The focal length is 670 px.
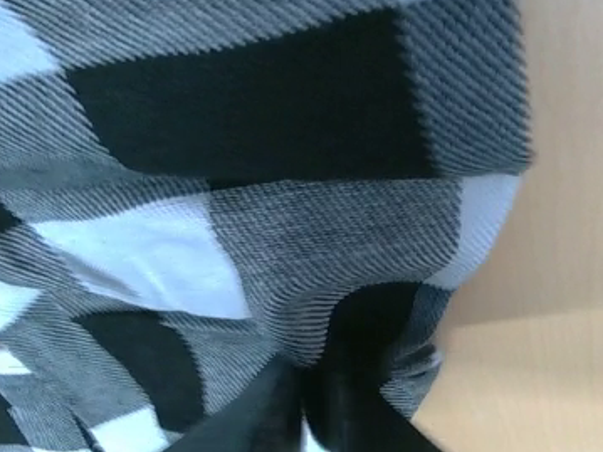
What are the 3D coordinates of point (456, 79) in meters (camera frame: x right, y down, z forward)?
(0.022, -0.021, 0.095)

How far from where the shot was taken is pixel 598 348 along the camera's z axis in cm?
14.7

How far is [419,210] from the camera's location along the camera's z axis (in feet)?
0.365

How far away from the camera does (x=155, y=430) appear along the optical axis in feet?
0.572

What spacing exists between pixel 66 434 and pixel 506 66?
159mm

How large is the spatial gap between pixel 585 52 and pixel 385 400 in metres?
0.061

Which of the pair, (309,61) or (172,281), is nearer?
(309,61)

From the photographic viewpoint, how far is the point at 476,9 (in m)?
0.089

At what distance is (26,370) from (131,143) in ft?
0.306

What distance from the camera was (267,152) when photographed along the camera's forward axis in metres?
0.106

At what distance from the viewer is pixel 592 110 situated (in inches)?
4.17

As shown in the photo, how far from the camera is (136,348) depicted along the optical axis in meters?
0.156

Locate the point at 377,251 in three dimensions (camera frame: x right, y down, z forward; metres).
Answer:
(0.013, 0.005, 0.117)

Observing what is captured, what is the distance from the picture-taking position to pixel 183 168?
4.34 inches

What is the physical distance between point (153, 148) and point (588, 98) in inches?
2.75

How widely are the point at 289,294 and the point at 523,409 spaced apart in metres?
0.083

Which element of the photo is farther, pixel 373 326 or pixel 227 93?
pixel 373 326

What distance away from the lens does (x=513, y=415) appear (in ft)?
0.563

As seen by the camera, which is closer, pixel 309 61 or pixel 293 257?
pixel 309 61

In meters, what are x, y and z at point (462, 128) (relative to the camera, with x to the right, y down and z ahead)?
(0.024, -0.015, 0.100)

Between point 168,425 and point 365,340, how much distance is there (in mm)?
69
